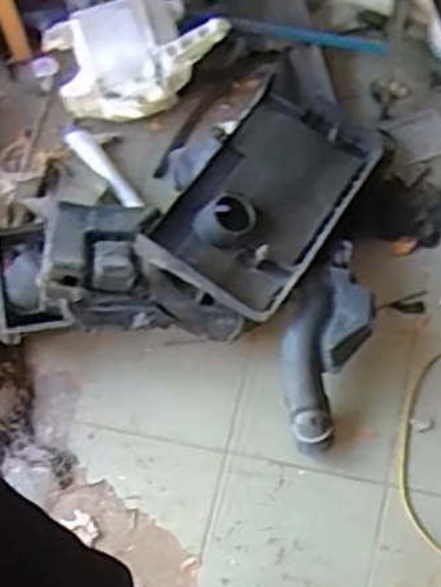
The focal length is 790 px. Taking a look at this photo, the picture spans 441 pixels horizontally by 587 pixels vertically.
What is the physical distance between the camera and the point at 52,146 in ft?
5.653

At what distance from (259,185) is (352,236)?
0.198m

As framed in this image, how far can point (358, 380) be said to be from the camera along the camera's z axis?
4.794ft

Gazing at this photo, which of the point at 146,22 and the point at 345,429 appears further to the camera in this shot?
the point at 146,22

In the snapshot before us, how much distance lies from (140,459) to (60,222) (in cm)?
45.1

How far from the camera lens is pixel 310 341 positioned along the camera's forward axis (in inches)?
53.49

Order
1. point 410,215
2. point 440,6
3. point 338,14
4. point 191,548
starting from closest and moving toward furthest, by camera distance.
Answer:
point 440,6 < point 191,548 < point 410,215 < point 338,14

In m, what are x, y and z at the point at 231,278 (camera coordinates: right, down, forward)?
(0.023, -0.023, 1.485)

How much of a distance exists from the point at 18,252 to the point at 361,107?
29.34 inches

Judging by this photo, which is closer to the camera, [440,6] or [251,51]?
[440,6]

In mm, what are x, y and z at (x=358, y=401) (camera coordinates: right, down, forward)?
(258, 202, 1441)

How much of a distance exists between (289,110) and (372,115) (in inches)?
6.88

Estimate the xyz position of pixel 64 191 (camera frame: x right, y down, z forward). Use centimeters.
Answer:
(-30.8, -19.4, 166.8)

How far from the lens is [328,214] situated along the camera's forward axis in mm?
1514

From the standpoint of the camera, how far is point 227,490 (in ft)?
4.601

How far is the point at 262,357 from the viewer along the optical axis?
1.482 meters

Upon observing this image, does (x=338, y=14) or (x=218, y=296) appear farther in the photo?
(x=338, y=14)

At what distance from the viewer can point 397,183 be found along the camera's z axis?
1587 millimetres

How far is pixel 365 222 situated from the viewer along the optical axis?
1.539m

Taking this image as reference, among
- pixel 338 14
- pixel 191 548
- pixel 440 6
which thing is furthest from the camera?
pixel 338 14

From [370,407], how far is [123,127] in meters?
0.760

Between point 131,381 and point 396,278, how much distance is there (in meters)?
0.544

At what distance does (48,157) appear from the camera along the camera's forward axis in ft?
5.559
